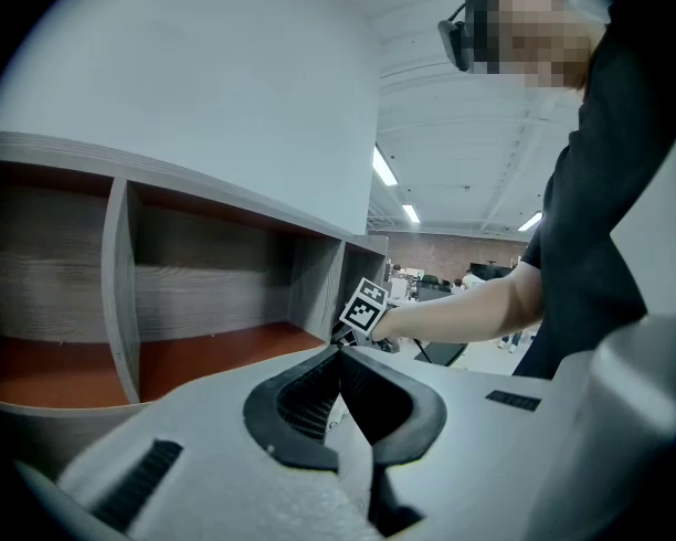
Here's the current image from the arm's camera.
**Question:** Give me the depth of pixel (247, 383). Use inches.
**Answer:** About 2.5 in

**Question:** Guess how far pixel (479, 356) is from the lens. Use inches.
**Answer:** About 88.7 in

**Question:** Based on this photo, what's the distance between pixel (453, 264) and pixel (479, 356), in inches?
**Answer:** About 100.1 in

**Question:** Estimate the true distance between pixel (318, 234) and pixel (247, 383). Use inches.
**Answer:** About 10.0 in

